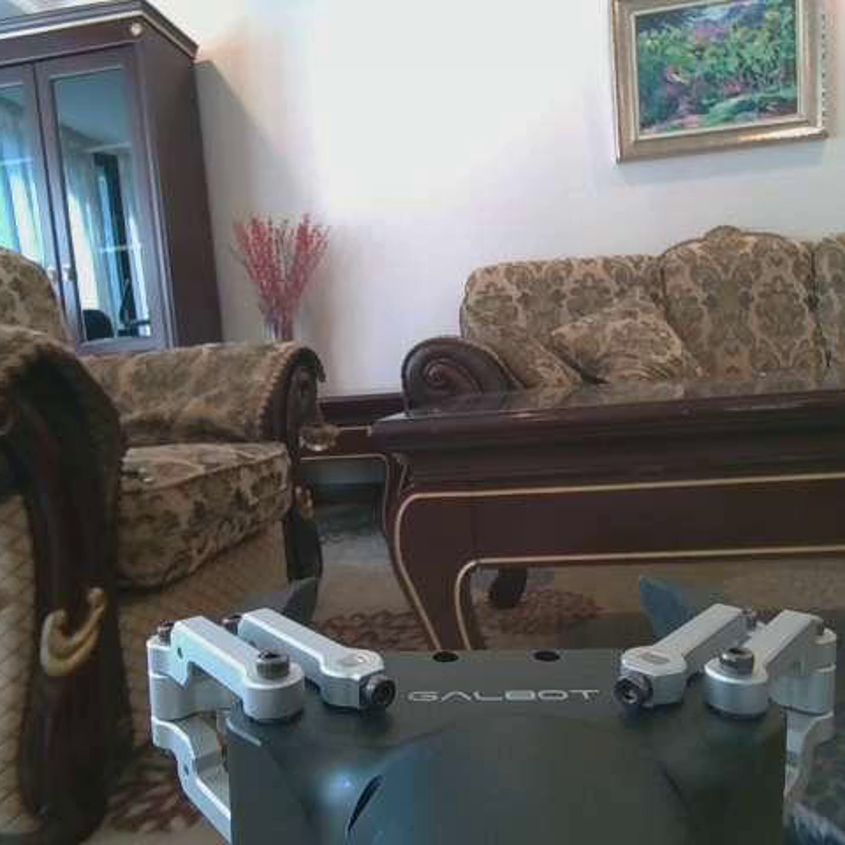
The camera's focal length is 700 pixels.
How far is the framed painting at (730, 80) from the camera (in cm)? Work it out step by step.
Physical size ≈ 78.9 cm
Opposite edges: (615, 80), (824, 80)
Size in the image = 824 - 615 = 209 px
Depth = focal length * physical size / size in the image = 700 * 78.9 / 209 = 264.3 cm
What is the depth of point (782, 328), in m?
2.456
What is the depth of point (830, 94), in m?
2.649
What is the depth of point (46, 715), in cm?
84.0
